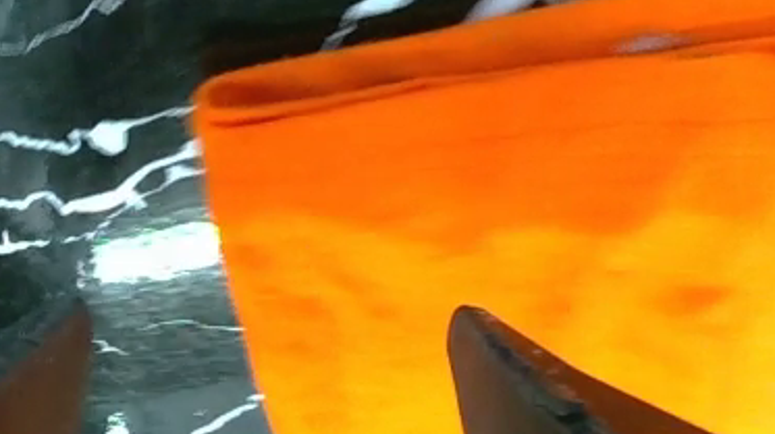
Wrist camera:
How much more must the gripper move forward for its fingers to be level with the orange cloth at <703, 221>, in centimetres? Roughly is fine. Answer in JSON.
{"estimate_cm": 3}
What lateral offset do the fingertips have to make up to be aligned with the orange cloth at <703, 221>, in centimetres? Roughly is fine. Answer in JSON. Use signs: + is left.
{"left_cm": -9}
